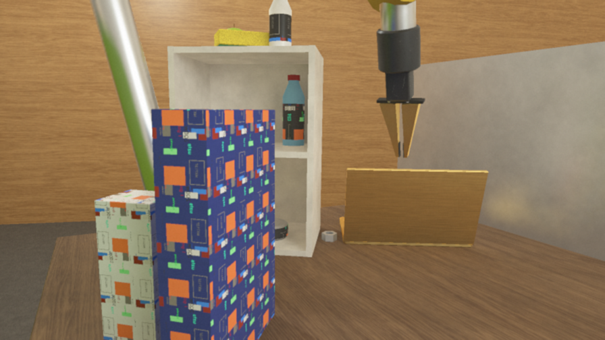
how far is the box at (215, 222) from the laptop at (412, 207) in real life 23.8 inches.
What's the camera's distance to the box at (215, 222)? 16.2 inches.
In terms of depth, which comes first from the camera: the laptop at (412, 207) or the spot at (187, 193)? The spot at (187, 193).
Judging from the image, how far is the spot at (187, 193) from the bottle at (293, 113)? 23.5 inches.
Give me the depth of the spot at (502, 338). 22.5 inches.
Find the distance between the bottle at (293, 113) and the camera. 38.1 inches.
